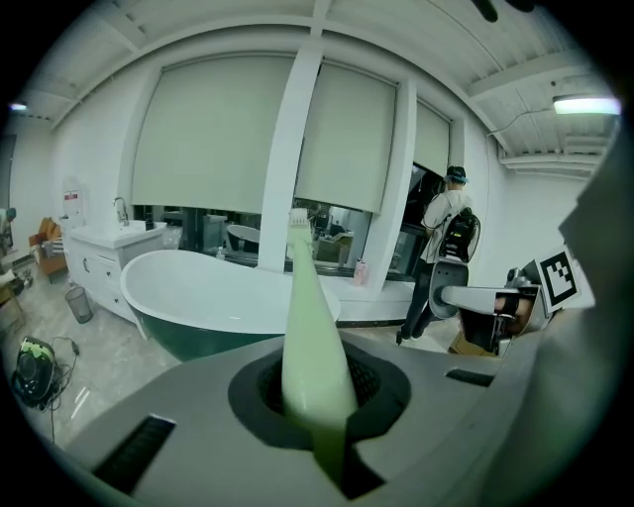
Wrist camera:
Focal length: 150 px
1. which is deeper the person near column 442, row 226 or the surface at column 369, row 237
The surface at column 369, row 237.
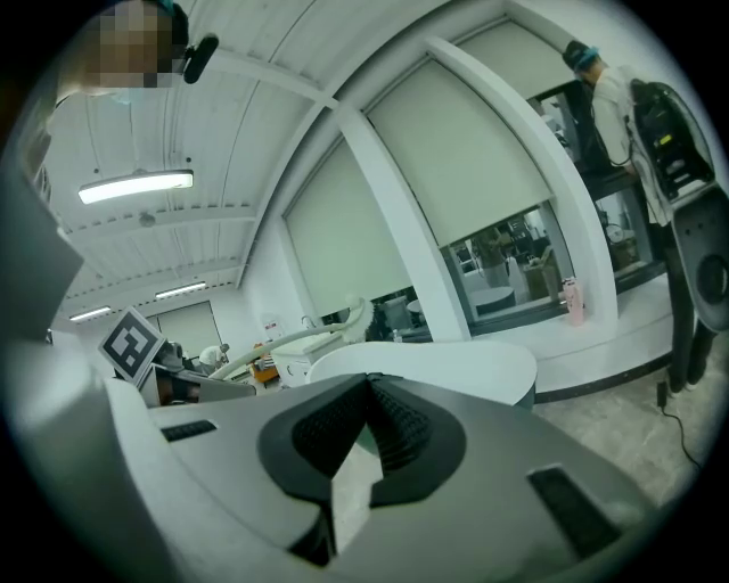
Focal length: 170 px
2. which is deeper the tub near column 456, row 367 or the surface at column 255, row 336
The surface at column 255, row 336.
